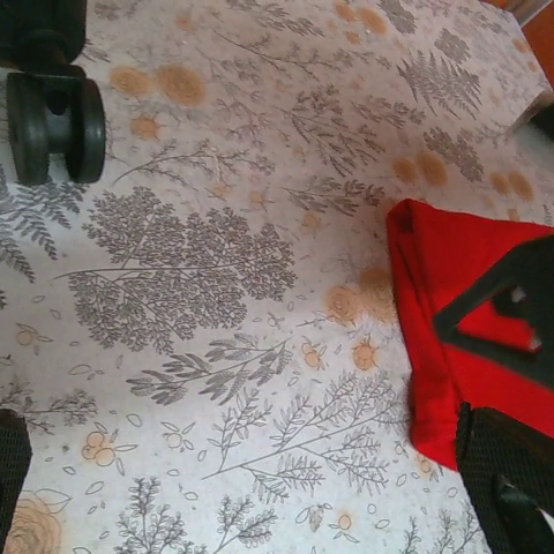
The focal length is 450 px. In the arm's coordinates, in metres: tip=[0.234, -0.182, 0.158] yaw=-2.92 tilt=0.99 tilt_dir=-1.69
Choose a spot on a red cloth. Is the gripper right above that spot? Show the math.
Red cloth: at (443, 251)
Where the gripper would land: (102, 464)
Offset right in the picture ≈ 0.240 m
Offset up in the picture ≈ 0.160 m
Picture right, in the arm's axes = (cos(yaw), sin(yaw)) = (cos(-2.92), sin(-2.92)) = (-0.976, -0.220)
Picture up, in the arm's axes = (-sin(yaw), cos(yaw)) = (0.220, -0.976)
Move = offset right × picture right + offset up × picture up = 0.240 × (-0.976, -0.220) + 0.160 × (0.220, -0.976) = (-0.199, -0.209) m
Goal = tip + move = (0.234, -0.182) + (-0.199, -0.209) = (0.035, -0.391) m
Length of the move = √((-0.199)² + (-0.209)²) = 0.289 m
Lined up (within 0.02 m)? 0.289 ≥ 0.02, so no
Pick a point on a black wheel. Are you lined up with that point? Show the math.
Black wheel: at (24, 100)
Where the gripper would land: (102, 464)
Offset right in the picture ≈ -0.068 m
Offset up in the picture ≈ 0.158 m
Picture right, in the arm's axes = (cos(yaw), sin(yaw)) = (cos(-2.92), sin(-2.92)) = (-0.976, -0.220)
Picture up, in the arm's axes = (-sin(yaw), cos(yaw)) = (0.220, -0.976)
Move = offset right × picture right + offset up × picture up = -0.068 × (-0.976, -0.220) + 0.158 × (0.220, -0.976) = (0.101, -0.139) m
Goal = tip + move = (0.234, -0.182) + (0.101, -0.139) = (0.335, -0.321) m
Length of the move = √(0.101² + (-0.139)²) = 0.172 m
Lined up (within 0.02 m)? 0.172 ≥ 0.02, so no
